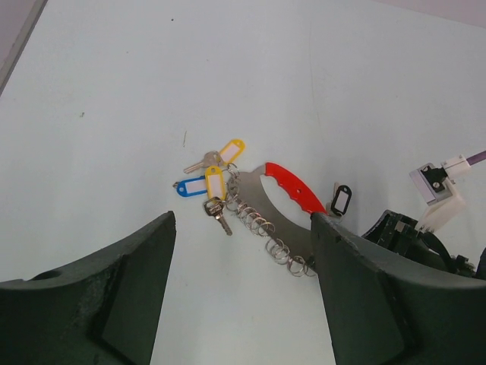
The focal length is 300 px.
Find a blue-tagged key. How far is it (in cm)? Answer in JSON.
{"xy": [187, 188], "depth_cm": 38.3}
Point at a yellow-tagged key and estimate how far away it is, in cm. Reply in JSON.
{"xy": [235, 147], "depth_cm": 42.0}
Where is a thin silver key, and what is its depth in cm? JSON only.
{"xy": [213, 207], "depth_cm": 37.7}
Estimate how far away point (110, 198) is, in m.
0.363
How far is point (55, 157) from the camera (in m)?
0.369
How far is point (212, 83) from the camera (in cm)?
45.4
